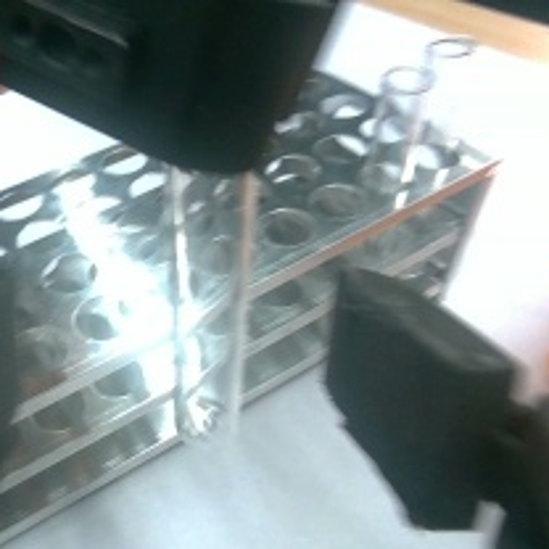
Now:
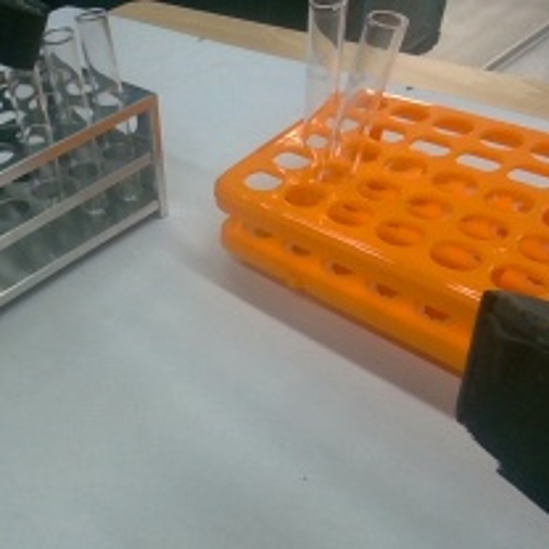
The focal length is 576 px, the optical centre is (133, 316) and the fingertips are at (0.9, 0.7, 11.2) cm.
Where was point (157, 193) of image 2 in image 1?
[445, 274]
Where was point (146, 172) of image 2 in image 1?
[443, 253]
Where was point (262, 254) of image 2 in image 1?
out of view
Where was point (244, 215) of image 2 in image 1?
out of view
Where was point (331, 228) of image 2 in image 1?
out of view
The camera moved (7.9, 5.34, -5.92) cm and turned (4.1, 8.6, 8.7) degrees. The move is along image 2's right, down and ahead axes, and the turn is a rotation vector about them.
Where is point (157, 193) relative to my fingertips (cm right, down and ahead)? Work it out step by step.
In image 1: (445, 274)
Lens distortion: small
With the camera's turn undone = (445, 274) rotated by (-4.1, -8.6, -8.7) degrees = (334, 279)
Shift in x = 334 − 157 = 177 px
Pixels from centre = 334 − 133 = 201 px
Depth = (focal length × move right − pixels from centre × move ahead) / shift = (576 × 7.9 − 201 × (-5.92)) / 177 = (4550.4 − (-1189.92)) / 177 = 5740.32 / 177 = 32.4 cm
Right of the camera = (x − centre x) × depth / focal length = (157 − 133) × 32.4 / 576 = 1.3 cm
Down from the camera = (y − centre y) × depth / focal length = (193 − 316) × 32.4 / 576 = -6.9 cm
From the fingertips = (right, down, depth) − fingertips = (1.3, -6.9, 32.4) − (0.9, 0.7, 11.2) = (0.4, -7.6, 21.2) cm
Between the fingers? no
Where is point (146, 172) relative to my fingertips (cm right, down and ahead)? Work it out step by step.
In image 1: (443, 253)
Lens distortion: small
With the camera's turn undone = (443, 253) rotated by (-4.1, -8.6, -8.7) degrees = (329, 260)
Shift in x = 329 − 146 = 183 px
Pixels from centre = 329 − 133 = 196 px
Depth = (focal length × move right − pixels from centre × move ahead) / shift = (576 × 7.9 − 196 × (-5.92)) / 183 = (4550.4 − (-1160.32)) / 183 = 5710.72 / 183 = 31.2 cm
Right of the camera = (x − centre x) × depth / focal length = (146 − 133) × 31.2 / 576 = 0.7 cm
Down from the camera = (y − centre y) × depth / focal length = (172 − 316) × 31.2 / 576 = -7.8 cm
From the fingertips = (right, down, depth) − fingertips = (0.7, -7.8, 31.2) − (0.9, 0.7, 11.2) = (-0.2, -8.5, 20.0) cm
Between the fingers? no
